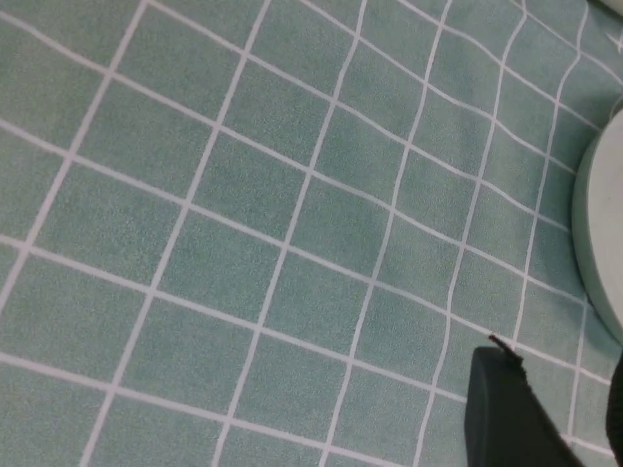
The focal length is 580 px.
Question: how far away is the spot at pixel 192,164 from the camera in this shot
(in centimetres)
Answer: ~25.3 cm

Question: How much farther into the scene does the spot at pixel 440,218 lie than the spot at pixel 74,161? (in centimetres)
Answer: ~8.8 cm

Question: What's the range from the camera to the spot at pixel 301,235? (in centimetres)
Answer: ~27.3 cm

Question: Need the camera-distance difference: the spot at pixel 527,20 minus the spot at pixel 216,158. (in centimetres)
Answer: ~11.1 cm

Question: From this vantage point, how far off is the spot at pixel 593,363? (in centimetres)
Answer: ~35.4 cm

